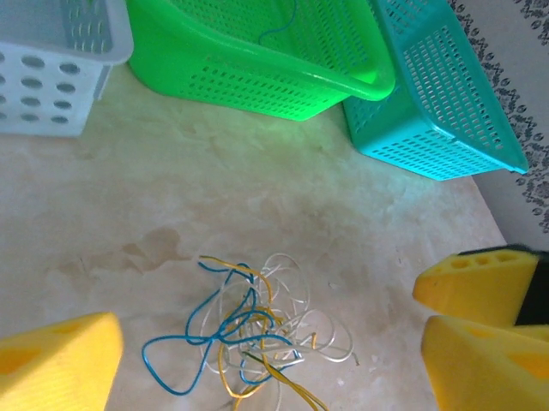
The distance from the camera to the surface at column 226, row 246 comes out to 25.6cm.
The surface at column 45, row 36 sits 23.7cm from the camera.
The segment joining the surface at column 141, row 236 and the surface at column 226, row 246 has a length of 6.2cm.
Measured from the camera, the surface at column 141, row 236 is 22.3cm away.
Measured from the camera, the surface at column 126, row 308 is 20.0cm away.
The estimated depth of the surface at column 471, row 91 from the camera is 51.4cm.
Between the surface at column 434, row 66 and the surface at column 33, row 263, the one more in the foreground is the surface at column 33, row 263.
